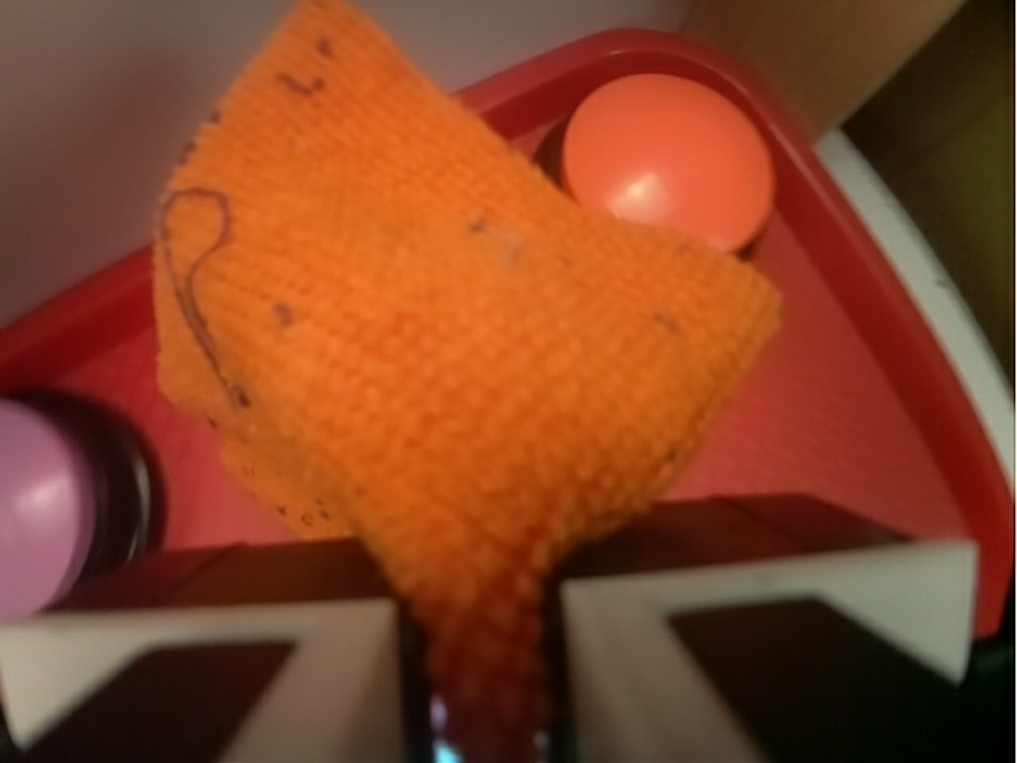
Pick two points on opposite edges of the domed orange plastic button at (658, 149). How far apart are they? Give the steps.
Real span ~ 7.2 cm
Endpoints: (570, 120), (775, 188)
Span in the image = sqrt((775 - 570)**2 + (188 - 120)**2) = 216 px
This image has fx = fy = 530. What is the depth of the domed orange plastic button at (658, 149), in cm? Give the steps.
Distance from the camera = focal length * real span / span in the image = 530 * 7.2 / 216 = 17.7 cm
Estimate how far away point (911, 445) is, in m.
0.192
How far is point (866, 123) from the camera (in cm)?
22.0
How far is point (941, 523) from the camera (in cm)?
18.8
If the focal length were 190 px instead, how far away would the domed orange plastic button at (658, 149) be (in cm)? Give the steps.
Distance from the camera = focal length * real span / span in the image = 190 * 7.2 / 216 = 6.3 cm
